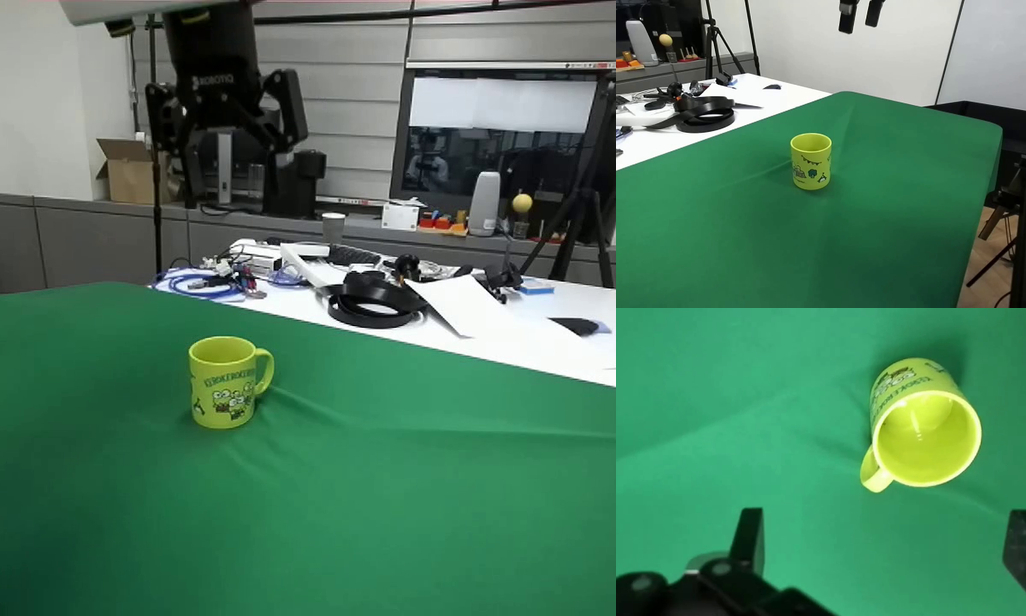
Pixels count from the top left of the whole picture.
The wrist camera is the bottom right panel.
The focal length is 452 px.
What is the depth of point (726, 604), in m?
0.103
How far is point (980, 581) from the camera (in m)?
0.559
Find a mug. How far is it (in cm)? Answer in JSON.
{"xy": [926, 436], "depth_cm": 44.0}
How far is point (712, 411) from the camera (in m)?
0.474
